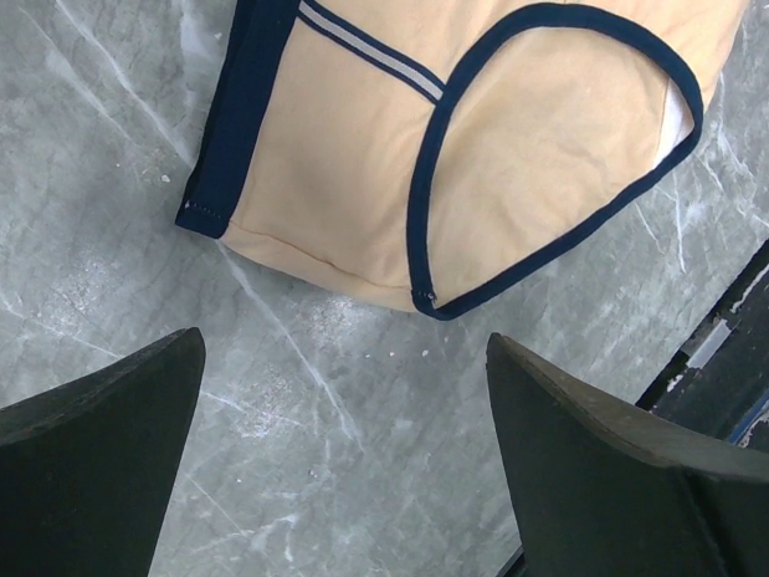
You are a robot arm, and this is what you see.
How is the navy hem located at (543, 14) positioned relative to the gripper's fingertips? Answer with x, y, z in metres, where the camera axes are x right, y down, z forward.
[0.075, -0.120, 0.055]
